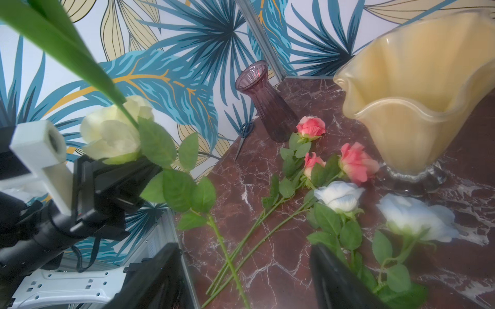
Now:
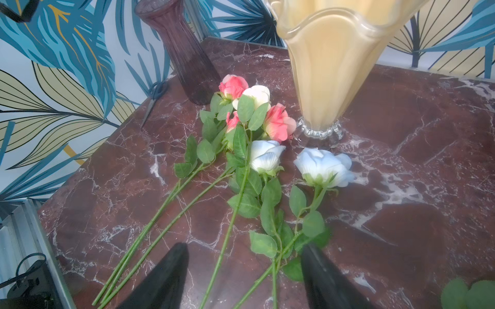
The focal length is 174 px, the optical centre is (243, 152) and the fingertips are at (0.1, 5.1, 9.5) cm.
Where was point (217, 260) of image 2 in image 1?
[296, 287]
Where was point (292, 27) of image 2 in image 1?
[358, 110]
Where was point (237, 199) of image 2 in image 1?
[316, 236]
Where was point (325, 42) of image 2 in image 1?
[392, 119]
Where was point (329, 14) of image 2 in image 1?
[391, 102]
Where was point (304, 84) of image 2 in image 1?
[379, 141]
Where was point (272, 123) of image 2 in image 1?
[349, 164]
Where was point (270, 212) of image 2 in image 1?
[349, 254]
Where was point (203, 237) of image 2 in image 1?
[284, 263]
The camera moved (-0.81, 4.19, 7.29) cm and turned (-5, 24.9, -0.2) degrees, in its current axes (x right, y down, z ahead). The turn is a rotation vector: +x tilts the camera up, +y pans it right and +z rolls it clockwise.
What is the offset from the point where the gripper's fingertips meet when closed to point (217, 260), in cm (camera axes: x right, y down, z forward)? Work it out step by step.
Match in image 1: (296, 287)
Lens distortion: small
Corrected for the turn = (296, 287) rotated by (5, -24.9, 0.2) degrees = (217, 260)
Shift in x = 217 - 217 = 0 px, too small to triangulate
Depth ~ 28.9 cm
Right of the camera ~ -4.3 cm
Down from the camera ~ 16.8 cm
From the fingertips = (right, down, depth) - fingertips = (-4.3, 16.8, 28.9) - (0.1, 5.1, 9.5) = (-4.4, 11.7, 19.4) cm
Between the fingers? no
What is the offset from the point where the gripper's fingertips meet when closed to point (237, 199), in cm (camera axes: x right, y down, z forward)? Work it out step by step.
Match in image 1: (316, 236)
Lens distortion: small, but non-square pixels can throw off triangulation
Depth ~ 28.1 cm
Right of the camera ~ -1.0 cm
Down from the camera ~ 7.1 cm
From the fingertips = (right, down, depth) - fingertips = (-1.0, 7.1, 28.1) - (0.1, 5.1, 9.5) = (-1.1, 2.0, 18.6) cm
Between the fingers? no
